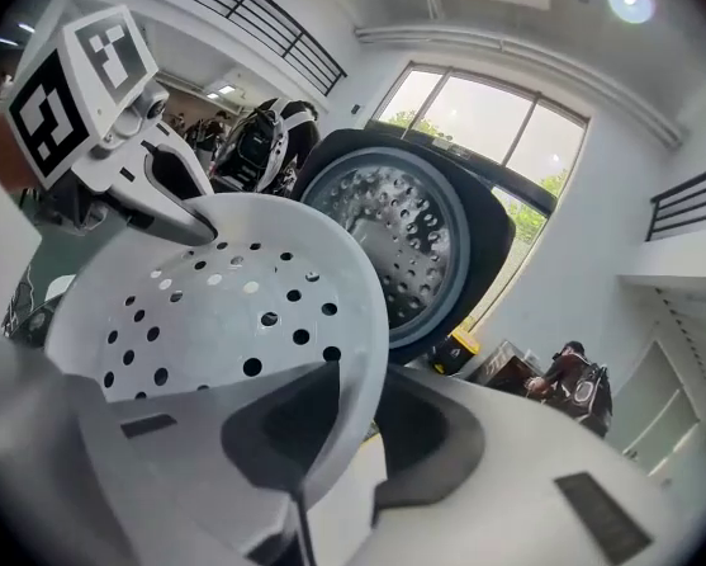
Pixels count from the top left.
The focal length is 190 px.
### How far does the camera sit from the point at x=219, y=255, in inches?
5.5

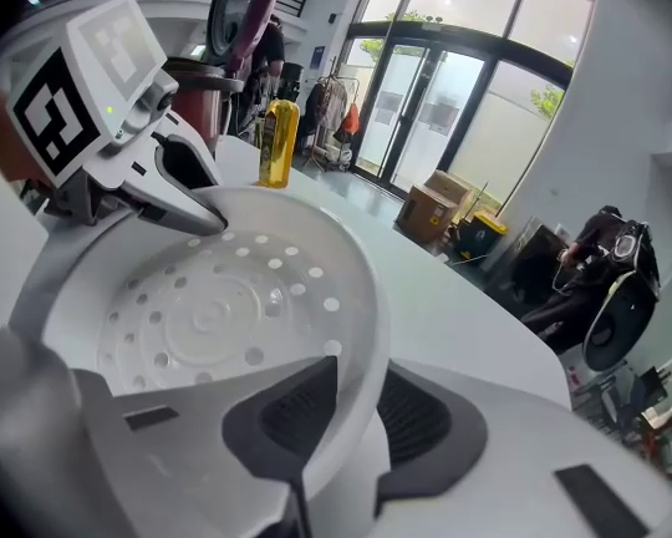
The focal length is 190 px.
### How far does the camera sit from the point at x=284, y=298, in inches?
5.1

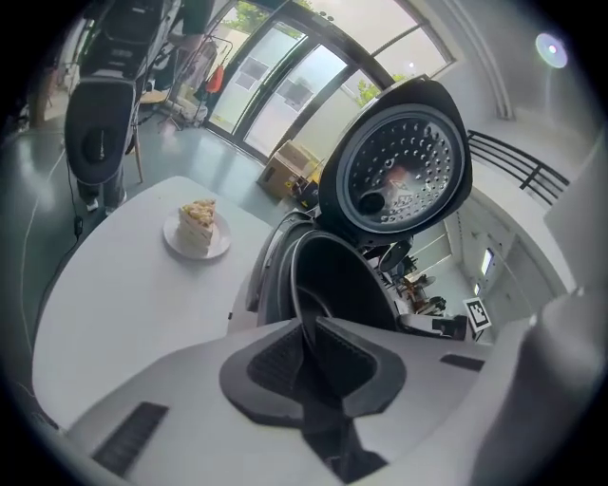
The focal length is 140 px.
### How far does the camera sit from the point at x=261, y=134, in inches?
83.9

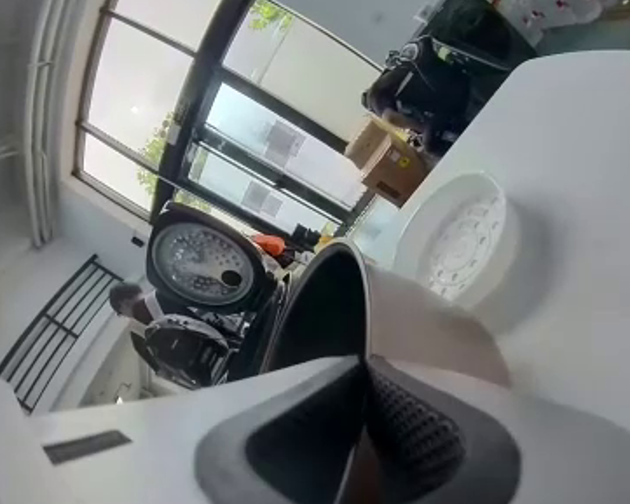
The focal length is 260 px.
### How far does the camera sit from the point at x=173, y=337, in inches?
53.7

